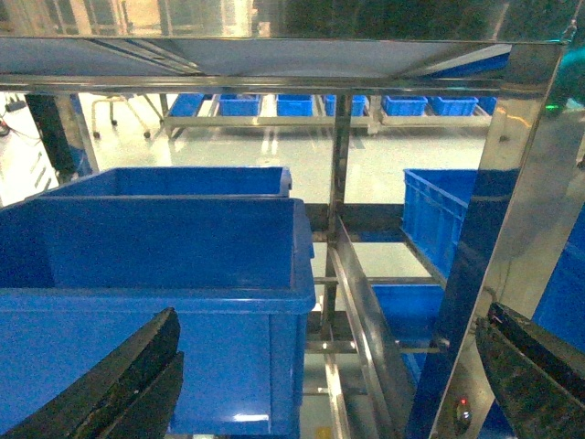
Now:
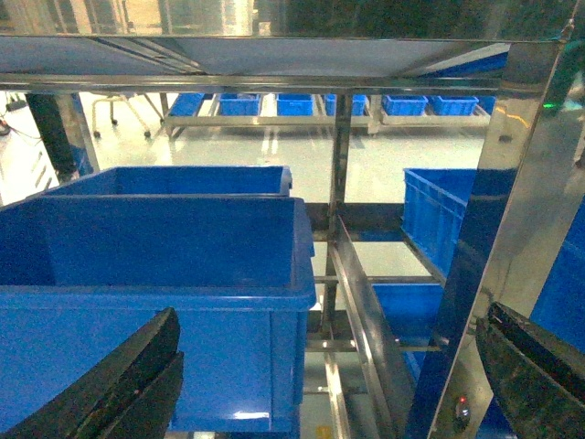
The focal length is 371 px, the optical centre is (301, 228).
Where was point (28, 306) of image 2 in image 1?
[27, 309]
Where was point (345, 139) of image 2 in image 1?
[344, 139]
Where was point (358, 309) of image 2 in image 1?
[358, 310]
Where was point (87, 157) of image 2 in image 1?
[86, 158]
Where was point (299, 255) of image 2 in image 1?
[298, 256]
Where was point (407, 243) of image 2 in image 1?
[407, 244]
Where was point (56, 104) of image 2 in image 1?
[55, 105]
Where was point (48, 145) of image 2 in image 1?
[48, 146]
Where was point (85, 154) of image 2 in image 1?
[84, 154]
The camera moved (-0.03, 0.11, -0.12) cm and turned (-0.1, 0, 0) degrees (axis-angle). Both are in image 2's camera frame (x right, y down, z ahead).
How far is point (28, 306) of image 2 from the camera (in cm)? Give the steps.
Same point in image 1: (27, 309)
Lens distortion: small
Without the rotation = (27, 309) rotated by (0.1, 0, 0) degrees = (27, 308)
Disparity in y = 308 - 306 = 2 px, too small to triangulate
Depth ≈ 29.3 cm
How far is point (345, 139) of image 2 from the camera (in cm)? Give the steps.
Same point in image 1: (344, 139)
Lens distortion: small
Without the rotation = (344, 139) rotated by (0.1, 0, 0) degrees = (344, 138)
Disparity in x = 344 - 345 = -1 px, too small to triangulate
Depth ≈ 90.5 cm
